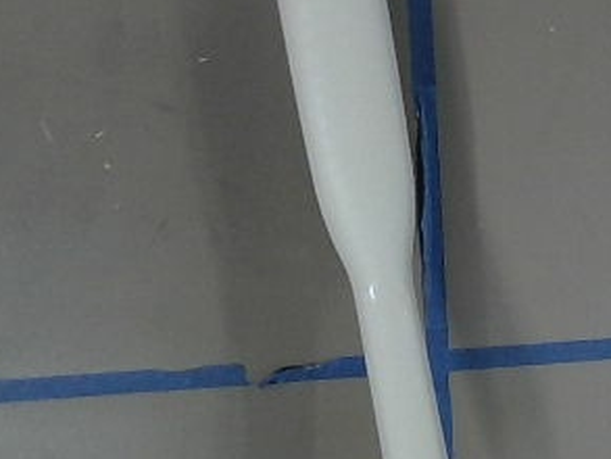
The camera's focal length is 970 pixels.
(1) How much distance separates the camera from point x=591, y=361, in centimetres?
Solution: approximately 41.7 cm
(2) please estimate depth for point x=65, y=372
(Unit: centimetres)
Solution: approximately 41.4 cm
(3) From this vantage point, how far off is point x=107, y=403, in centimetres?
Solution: approximately 41.5 cm
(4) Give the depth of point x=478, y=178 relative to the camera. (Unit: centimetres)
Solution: approximately 41.1 cm
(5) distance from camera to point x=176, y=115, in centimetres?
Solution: approximately 40.8 cm
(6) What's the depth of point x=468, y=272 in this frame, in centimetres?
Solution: approximately 41.4 cm
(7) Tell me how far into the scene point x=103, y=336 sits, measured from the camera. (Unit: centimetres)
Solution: approximately 41.3 cm
